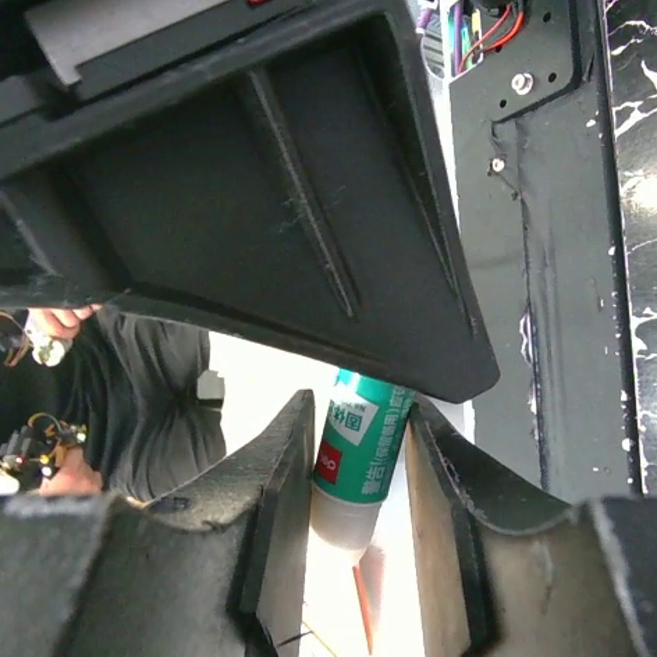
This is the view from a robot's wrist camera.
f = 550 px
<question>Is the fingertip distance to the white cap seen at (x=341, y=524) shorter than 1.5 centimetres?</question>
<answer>no</answer>
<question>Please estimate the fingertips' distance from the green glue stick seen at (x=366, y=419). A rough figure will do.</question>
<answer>3 centimetres</answer>
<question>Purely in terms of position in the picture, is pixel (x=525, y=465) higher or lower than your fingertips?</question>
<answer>lower</answer>
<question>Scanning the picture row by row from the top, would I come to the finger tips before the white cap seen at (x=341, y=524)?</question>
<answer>yes</answer>
